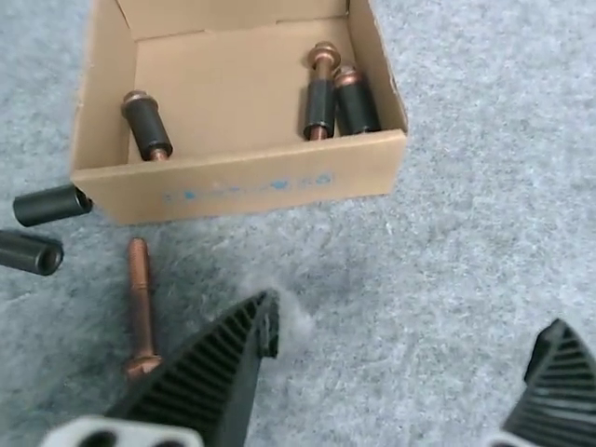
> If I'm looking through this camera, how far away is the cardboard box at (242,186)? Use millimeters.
209 millimeters
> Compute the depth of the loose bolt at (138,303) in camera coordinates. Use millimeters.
206 millimeters
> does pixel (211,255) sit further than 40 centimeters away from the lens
no
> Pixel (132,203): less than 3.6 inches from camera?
no
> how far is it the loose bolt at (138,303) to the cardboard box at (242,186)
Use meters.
0.076 meters
